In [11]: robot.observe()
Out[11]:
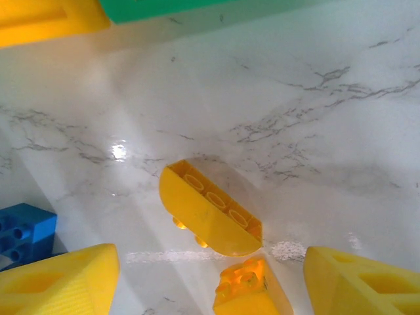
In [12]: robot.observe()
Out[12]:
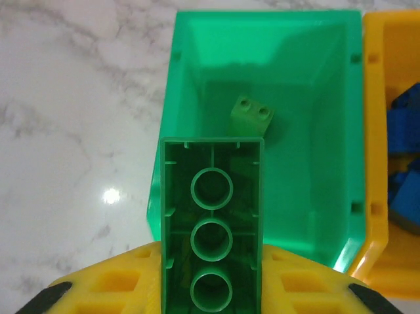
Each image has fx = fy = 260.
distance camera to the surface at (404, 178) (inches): 7.0
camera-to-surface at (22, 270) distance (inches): 9.2
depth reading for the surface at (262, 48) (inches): 7.5
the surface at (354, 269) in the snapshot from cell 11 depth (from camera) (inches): 2.8
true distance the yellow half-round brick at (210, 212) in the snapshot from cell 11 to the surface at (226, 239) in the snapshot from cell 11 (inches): 0.6
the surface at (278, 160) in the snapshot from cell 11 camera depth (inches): 6.0
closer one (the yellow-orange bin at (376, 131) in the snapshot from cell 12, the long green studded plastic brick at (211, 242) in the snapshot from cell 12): long green studded plastic brick
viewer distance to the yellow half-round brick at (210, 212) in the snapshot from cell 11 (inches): 5.2
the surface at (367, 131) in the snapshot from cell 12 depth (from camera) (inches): 5.7
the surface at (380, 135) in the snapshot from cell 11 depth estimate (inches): 5.5
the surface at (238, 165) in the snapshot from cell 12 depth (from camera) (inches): 3.4
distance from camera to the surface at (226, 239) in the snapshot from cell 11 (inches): 5.2
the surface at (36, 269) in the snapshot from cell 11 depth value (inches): 2.8
